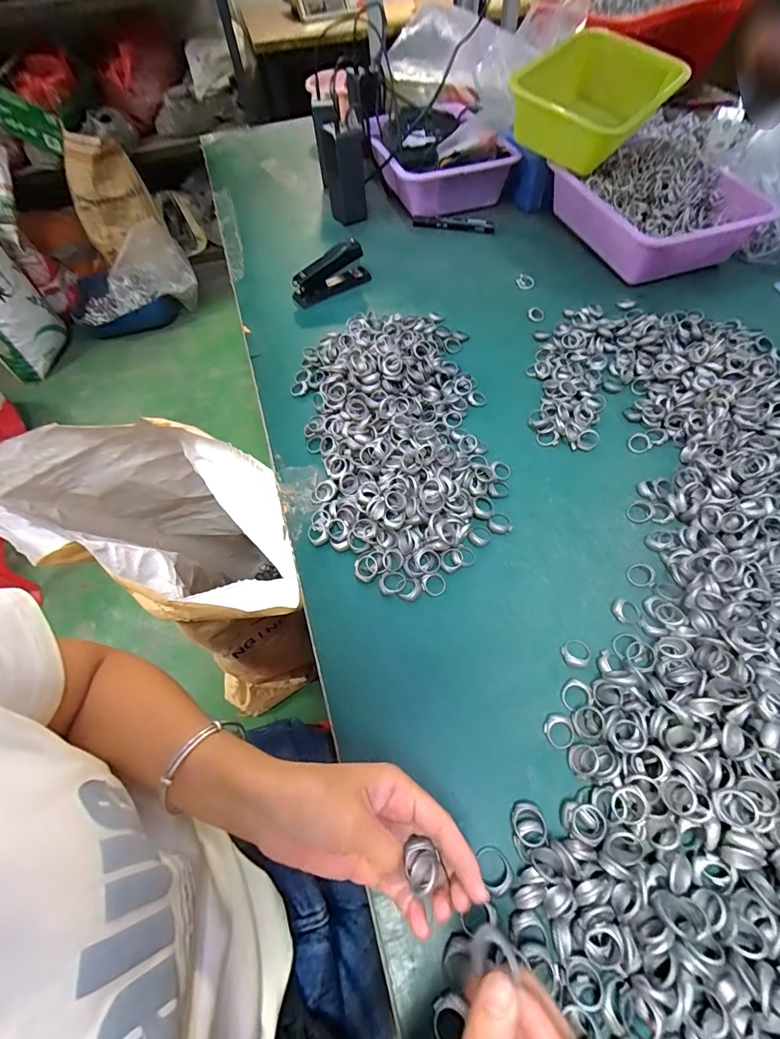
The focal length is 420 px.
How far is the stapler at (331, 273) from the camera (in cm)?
63.9
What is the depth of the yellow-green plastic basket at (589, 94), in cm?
67.7
